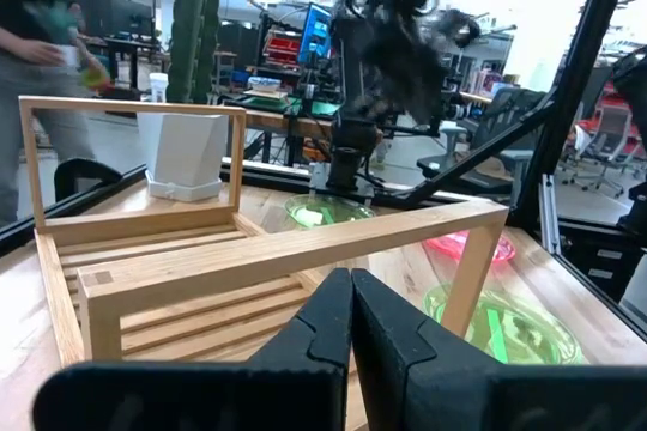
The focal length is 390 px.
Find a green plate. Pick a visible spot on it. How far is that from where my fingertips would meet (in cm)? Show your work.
Where the fingertips would meet: at (354, 286), depth ≈ 11.0 cm
Green plate: at (320, 210), depth ≈ 69.5 cm
Ahead = object depth − fingertip depth = 69.5 − 11.0 = 58.5 cm
Right of the fingertips ≈ -0.7 cm
Down from the fingertips ≈ -3.4 cm
Total distance = √(ahead² + right² + down²) = √(58.5² + (-0.7)² + (-3.4)²) = 58.6 cm
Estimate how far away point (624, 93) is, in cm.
79.5
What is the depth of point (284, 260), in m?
0.162
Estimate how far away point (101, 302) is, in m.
0.119
